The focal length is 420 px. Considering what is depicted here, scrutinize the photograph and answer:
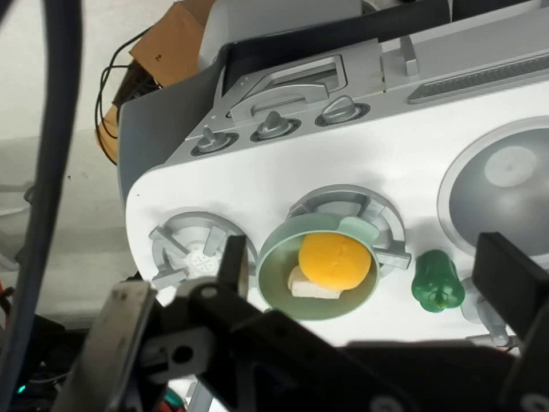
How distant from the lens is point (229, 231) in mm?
469

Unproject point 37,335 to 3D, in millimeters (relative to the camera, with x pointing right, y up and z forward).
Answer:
(-1101, -603, 1988)

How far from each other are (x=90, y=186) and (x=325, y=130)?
140.5 cm

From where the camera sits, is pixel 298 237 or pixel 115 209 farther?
pixel 115 209

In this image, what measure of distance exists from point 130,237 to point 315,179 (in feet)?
0.818

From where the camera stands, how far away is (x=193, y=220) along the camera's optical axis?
0.474 metres

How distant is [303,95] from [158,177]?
0.192 m

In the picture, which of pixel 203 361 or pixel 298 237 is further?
pixel 298 237

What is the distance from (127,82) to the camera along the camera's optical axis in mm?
1013

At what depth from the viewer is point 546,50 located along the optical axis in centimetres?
40.6

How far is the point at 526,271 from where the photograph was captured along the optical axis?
0.412ft

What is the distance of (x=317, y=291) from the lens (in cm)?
41.9

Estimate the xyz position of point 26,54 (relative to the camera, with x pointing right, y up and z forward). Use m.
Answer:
(-0.781, 0.478, 1.346)

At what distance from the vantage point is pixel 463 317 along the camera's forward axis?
480 mm

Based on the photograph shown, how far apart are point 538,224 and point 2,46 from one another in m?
1.548

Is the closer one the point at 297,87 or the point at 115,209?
the point at 297,87

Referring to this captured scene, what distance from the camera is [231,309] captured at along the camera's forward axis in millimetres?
108

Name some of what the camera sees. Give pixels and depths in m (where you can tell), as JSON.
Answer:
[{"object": "green toy pepper", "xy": [437, 280], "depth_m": 0.406}, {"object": "sink", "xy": [534, 189], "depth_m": 0.403}, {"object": "orange sponge", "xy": [334, 260], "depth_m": 0.376}, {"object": "pale block", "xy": [314, 288], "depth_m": 0.414}, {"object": "light-green bowl", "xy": [279, 304]}]
